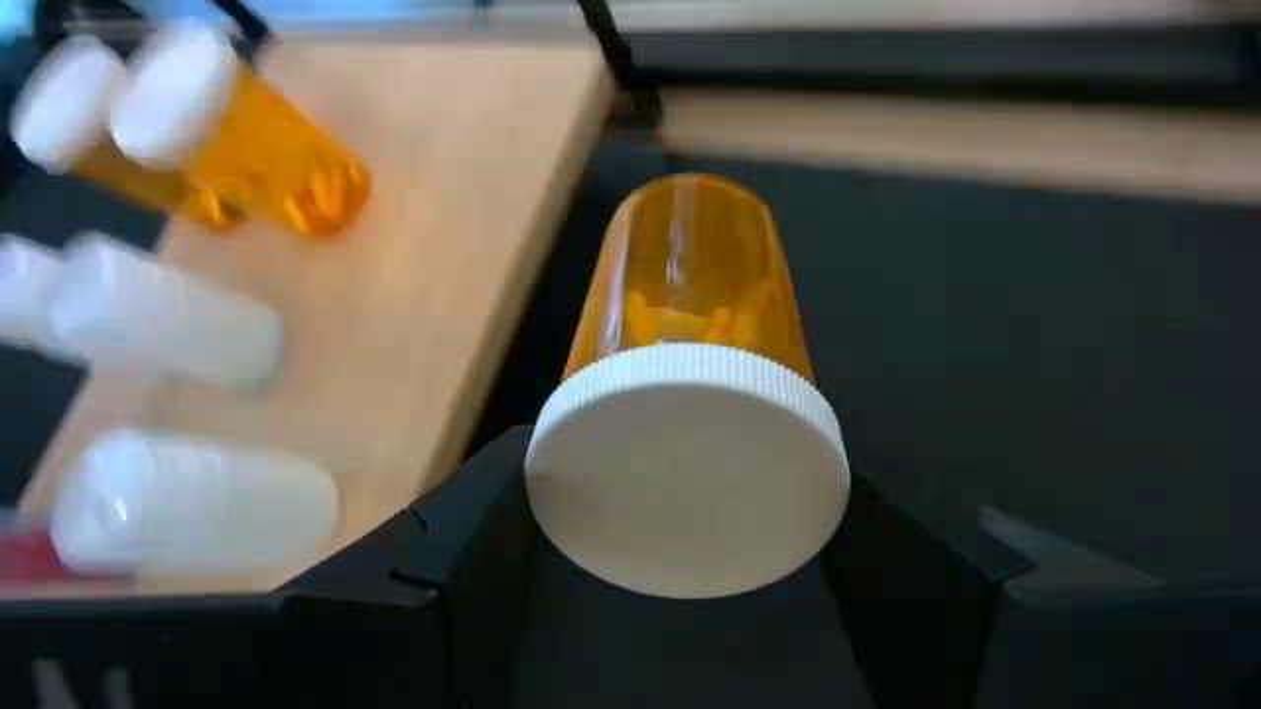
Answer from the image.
[request] Is the ribbed white cap at (690, 469) on the right-hand or left-hand side of the white bottle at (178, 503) in this picture?
[reply] Right.
[request] In comparison to the ribbed white cap at (690, 469), how is the white bottle placed relative to the camera: closer or farther?
[reply] Farther.
[request] Check this for me: is the ribbed white cap at (690, 469) wider than 0.82 in? (yes/no)
[reply] Yes.
[request] Is the width of the white bottle under 0.6 in? (yes/no)
[reply] No.
